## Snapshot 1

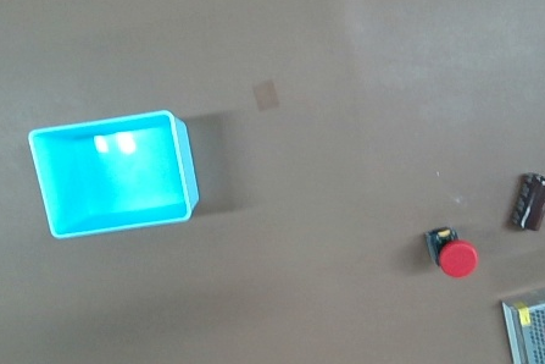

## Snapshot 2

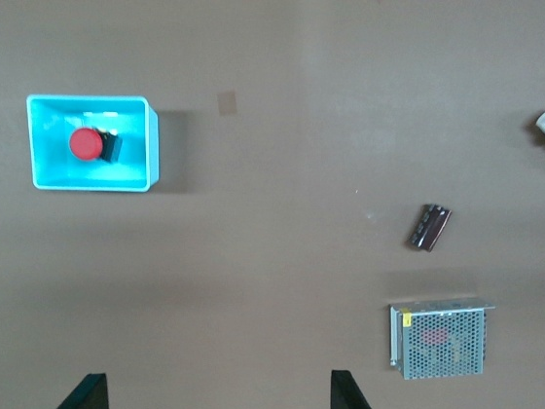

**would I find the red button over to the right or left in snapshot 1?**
Right.

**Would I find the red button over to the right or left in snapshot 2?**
Left.

